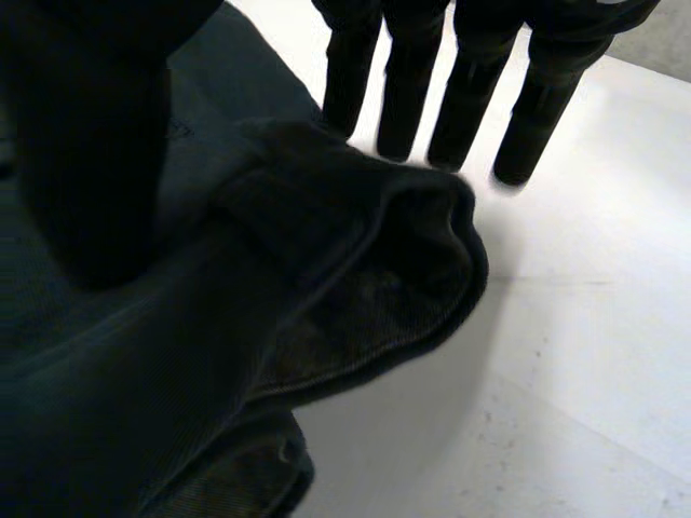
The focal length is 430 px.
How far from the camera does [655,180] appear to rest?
0.250 meters

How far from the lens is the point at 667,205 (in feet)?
0.752

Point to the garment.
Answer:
(356, 260)

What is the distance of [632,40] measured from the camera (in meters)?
0.491

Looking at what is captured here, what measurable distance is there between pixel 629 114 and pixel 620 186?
0.484 feet

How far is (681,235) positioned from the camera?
20.8 cm

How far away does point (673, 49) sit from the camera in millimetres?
477

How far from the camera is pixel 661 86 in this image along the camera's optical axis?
436 mm

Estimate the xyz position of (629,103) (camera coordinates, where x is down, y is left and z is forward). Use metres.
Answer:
(-0.131, -0.248, 0.362)

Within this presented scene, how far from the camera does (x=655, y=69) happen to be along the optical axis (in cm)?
49.3

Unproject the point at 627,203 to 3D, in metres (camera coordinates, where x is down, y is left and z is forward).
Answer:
(-0.027, -0.150, 0.222)

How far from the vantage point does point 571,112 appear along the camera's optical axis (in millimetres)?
310
